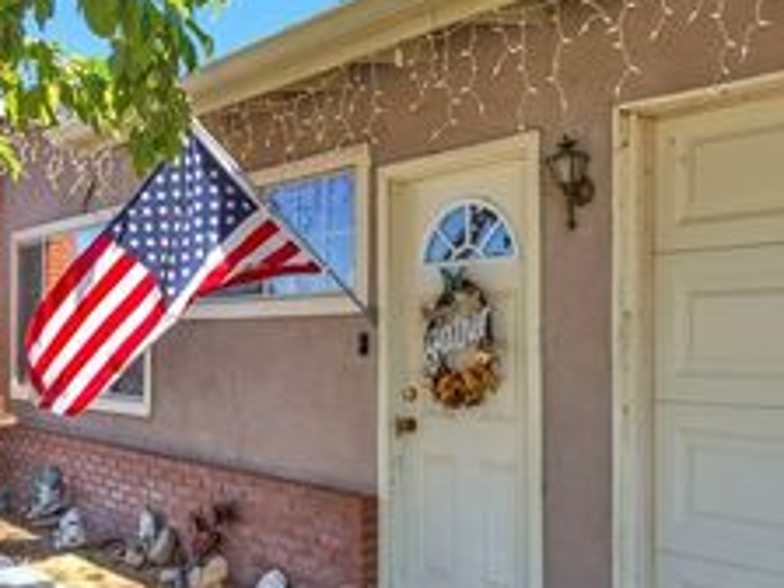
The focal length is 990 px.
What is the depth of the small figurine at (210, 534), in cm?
582.0
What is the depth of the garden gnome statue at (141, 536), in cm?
634.4
